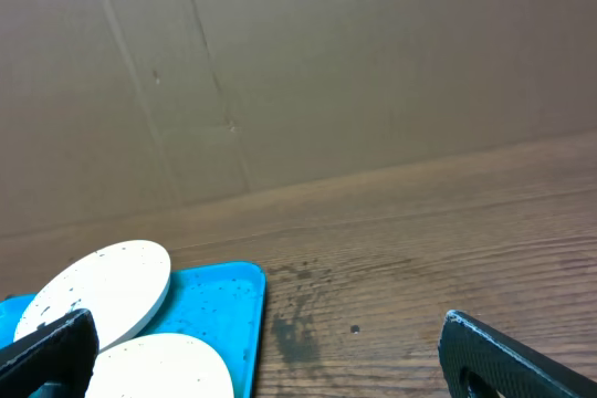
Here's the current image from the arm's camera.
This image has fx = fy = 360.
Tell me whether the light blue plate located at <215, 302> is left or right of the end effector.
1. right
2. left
2
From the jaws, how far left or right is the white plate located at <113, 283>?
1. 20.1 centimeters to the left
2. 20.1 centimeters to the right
1
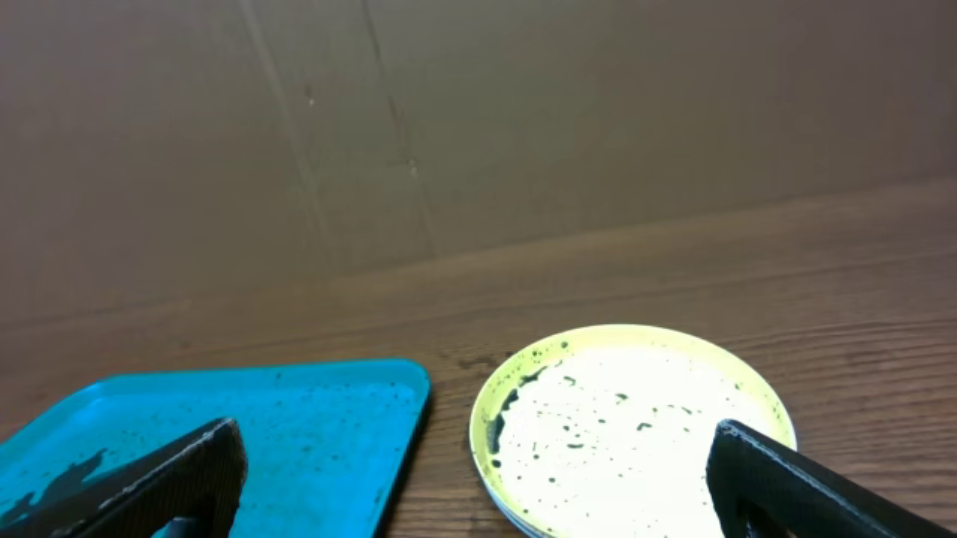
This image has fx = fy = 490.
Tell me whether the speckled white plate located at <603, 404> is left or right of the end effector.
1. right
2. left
1
